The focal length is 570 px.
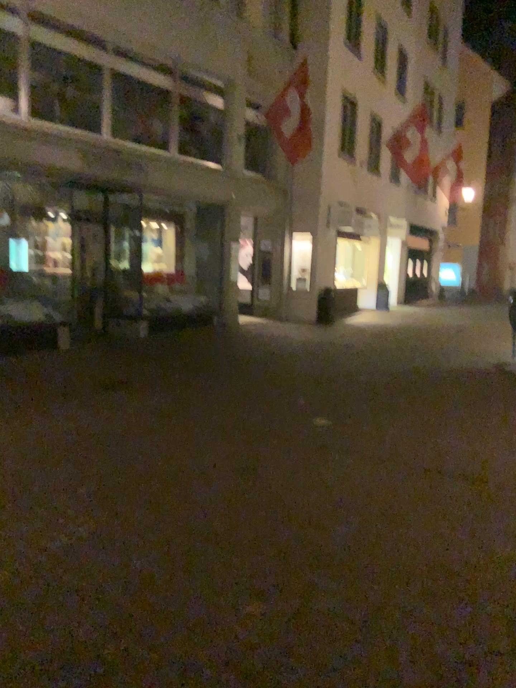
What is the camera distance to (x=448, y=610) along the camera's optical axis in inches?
99.8

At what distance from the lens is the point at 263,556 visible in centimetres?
309

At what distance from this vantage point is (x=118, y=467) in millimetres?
4664

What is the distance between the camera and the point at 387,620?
248 cm

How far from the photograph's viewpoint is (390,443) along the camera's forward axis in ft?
16.2

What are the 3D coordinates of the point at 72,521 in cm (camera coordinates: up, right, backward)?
(-119, -119, -367)

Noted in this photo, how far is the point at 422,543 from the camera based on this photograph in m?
3.16

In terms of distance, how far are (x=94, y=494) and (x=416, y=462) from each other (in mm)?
2451

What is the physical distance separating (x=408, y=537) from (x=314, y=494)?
83cm

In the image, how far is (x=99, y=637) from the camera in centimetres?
247

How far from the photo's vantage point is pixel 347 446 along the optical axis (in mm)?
4918

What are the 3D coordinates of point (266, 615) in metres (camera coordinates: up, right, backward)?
(-1.26, 0.04, -2.57)

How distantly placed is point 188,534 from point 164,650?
1.03 meters

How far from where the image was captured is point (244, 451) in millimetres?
4918

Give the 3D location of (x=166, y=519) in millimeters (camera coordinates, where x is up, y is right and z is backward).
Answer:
(-1163, -576, -3639)
